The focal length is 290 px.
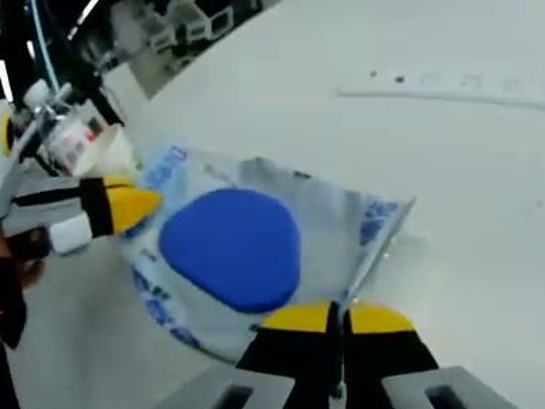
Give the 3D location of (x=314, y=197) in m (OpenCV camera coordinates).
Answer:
(0.025, -0.004, 0.169)

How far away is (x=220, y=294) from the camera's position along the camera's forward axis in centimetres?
15.3

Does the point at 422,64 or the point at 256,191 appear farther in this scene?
the point at 422,64

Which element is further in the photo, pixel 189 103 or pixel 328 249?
pixel 189 103

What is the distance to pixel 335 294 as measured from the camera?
131mm

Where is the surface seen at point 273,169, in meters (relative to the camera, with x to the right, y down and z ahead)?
(0.000, -0.024, 0.196)

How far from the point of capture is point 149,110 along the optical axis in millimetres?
506

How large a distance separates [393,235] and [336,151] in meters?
0.103

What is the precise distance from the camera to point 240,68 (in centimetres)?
43.0

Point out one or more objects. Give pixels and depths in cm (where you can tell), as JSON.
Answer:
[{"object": "pouch", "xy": [234, 244], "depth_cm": 16.8}, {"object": "bottle", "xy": [78, 137]}, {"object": "flat white strip", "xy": [483, 96], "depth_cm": 18.1}]

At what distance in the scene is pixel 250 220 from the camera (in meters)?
0.175

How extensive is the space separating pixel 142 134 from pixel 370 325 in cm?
45.3

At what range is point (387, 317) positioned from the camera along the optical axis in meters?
0.092

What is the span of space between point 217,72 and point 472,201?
1.500 ft

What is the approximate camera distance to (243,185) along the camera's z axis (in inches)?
7.98

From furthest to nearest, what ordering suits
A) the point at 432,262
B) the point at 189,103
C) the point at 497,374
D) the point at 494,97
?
the point at 189,103
the point at 494,97
the point at 432,262
the point at 497,374

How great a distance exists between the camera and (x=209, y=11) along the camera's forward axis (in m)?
2.508

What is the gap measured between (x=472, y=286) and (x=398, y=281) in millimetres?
40
